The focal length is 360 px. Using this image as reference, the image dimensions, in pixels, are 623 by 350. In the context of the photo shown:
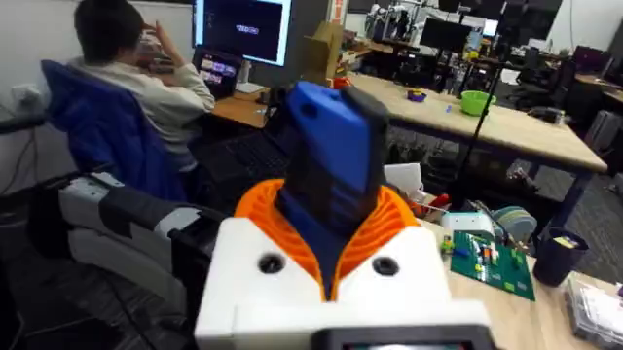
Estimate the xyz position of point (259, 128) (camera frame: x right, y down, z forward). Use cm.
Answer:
(-25.2, -18.4, 159.4)

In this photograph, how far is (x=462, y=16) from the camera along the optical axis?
15.762 feet

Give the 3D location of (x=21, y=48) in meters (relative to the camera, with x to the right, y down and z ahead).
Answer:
(-1.516, -0.630, 1.835)

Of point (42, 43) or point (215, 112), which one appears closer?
point (215, 112)

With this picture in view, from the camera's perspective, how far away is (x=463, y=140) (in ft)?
6.880

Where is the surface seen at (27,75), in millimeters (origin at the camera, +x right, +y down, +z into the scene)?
(-1532, -504, 1891)

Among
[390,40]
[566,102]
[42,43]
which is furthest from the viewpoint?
[566,102]

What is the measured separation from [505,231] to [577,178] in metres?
1.349

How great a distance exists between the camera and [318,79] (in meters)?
2.354

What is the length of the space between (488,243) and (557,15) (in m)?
6.108

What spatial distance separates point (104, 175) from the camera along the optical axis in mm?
479

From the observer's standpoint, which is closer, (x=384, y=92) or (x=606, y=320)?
(x=606, y=320)

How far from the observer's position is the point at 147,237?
16.43 inches

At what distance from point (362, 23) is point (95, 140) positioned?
438.6cm

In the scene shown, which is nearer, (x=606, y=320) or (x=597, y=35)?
(x=606, y=320)

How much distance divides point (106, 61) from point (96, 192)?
3.691 feet

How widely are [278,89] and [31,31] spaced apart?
1340 mm

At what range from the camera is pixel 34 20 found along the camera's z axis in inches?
72.82

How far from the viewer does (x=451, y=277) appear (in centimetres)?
73.2

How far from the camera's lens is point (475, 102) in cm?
241.9

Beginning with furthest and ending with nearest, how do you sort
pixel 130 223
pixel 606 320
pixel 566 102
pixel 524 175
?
pixel 566 102 > pixel 524 175 > pixel 606 320 > pixel 130 223

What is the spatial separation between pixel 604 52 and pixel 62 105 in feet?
22.005

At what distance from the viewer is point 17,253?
1757 mm
